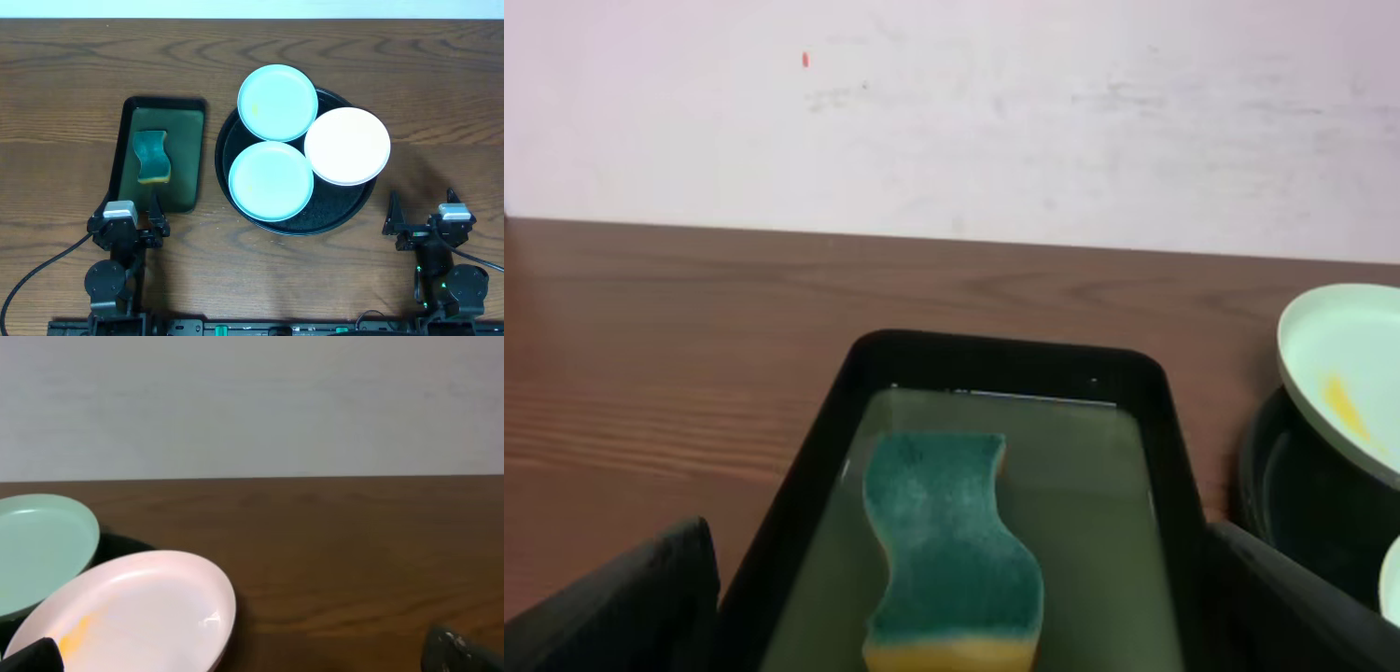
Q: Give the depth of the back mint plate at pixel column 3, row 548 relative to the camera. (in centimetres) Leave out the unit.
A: 40.5
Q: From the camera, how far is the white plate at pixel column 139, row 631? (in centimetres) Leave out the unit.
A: 30.6
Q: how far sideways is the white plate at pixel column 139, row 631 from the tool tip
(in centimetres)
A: left 7.8
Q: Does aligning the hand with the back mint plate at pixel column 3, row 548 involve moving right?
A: No
